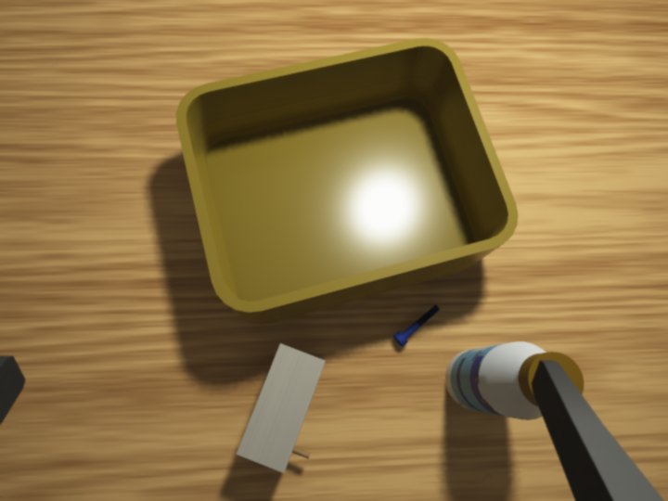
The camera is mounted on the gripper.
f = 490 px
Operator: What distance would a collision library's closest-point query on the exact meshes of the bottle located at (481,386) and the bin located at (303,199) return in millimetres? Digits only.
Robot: 63
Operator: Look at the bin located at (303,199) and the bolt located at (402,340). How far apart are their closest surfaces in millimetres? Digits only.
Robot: 21
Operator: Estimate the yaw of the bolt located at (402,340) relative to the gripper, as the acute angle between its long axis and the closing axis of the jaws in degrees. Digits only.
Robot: 40
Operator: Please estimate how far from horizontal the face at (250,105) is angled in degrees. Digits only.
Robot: 90
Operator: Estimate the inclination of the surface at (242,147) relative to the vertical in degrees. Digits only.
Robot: 90
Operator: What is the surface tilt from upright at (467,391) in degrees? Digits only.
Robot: 0
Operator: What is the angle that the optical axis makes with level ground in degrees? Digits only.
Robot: 75
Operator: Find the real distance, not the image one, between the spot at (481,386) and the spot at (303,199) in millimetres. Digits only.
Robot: 208
